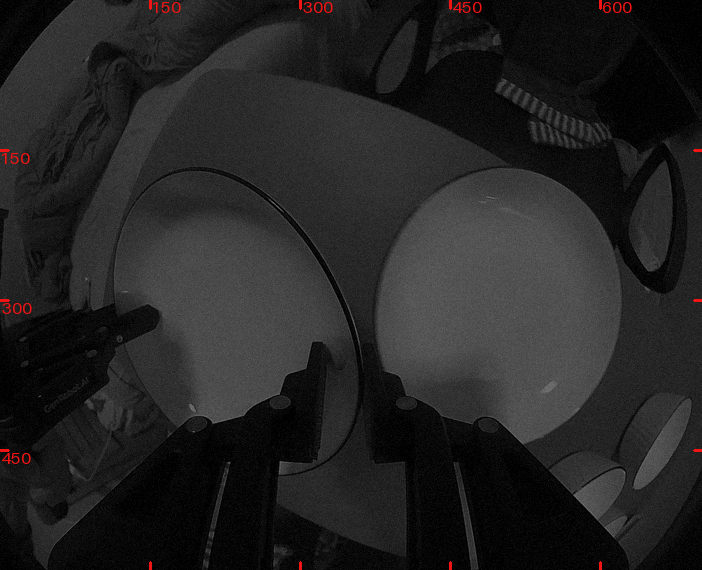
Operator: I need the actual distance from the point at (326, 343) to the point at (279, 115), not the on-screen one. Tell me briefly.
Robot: Best guess: 189 millimeters.
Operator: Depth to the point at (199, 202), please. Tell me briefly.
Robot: Looks like 117 millimeters.
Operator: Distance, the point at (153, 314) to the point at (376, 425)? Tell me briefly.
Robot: It comes to 156 millimeters.
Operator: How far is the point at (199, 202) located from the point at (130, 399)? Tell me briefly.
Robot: Roughly 882 millimeters in a straight line.
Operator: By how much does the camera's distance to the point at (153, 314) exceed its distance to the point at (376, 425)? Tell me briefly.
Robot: About 77 millimeters.
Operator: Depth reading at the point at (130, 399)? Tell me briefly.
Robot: Estimated at 621 millimeters.
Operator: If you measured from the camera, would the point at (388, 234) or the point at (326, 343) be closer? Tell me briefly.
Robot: The point at (326, 343) is in front.
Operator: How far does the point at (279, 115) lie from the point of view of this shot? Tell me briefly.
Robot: It's roughly 193 millimeters from the lens.
